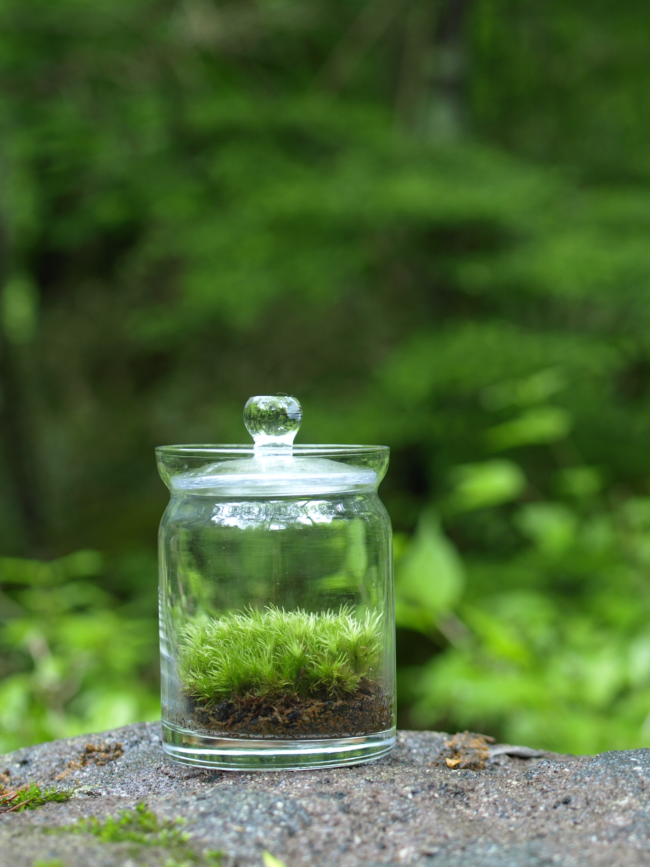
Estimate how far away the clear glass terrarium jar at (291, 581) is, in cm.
70.4
